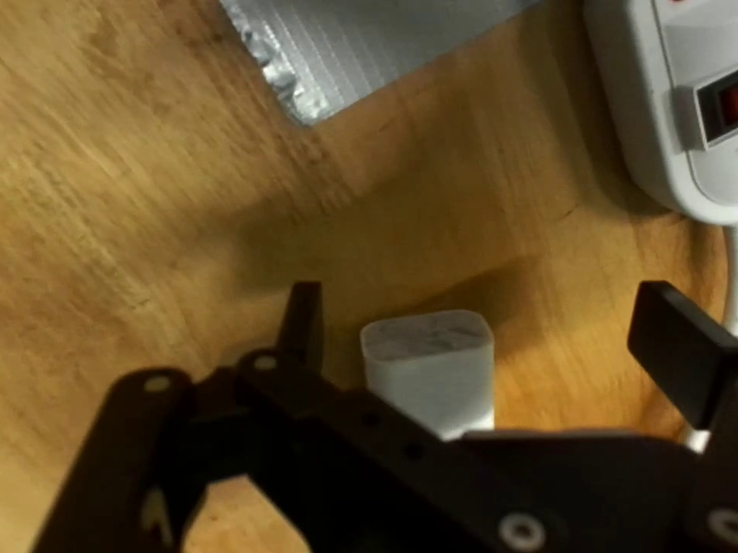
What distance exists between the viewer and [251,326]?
0.624 ft

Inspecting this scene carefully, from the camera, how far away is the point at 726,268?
198 mm

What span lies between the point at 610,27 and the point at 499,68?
0.101 ft

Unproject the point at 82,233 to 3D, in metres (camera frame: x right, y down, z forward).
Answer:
(-0.086, -0.013, 0.173)

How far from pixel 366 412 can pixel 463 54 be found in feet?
0.375

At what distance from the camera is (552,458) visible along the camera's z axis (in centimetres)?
8.9

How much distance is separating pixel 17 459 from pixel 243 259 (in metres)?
0.112

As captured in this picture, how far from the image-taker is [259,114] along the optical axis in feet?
0.536

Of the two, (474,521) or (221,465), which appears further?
(221,465)

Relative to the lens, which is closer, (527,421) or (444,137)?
(444,137)

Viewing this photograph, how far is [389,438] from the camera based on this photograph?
0.085 meters

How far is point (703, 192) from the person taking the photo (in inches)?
6.14

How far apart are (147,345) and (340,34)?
0.381ft

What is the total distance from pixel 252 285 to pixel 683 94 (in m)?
0.135

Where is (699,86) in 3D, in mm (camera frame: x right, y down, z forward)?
(82, -47, 138)

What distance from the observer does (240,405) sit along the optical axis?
0.364ft

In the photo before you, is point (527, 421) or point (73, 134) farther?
point (527, 421)

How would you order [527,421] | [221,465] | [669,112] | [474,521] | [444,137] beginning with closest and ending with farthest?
[474,521], [221,465], [669,112], [444,137], [527,421]

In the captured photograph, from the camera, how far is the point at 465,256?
18.7 cm

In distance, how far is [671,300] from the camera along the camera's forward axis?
0.141 metres

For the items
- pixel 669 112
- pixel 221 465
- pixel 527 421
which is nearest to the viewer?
pixel 221 465

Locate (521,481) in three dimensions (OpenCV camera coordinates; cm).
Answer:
(2.3, 3.0, 8.3)

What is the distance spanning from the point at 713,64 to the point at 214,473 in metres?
0.151
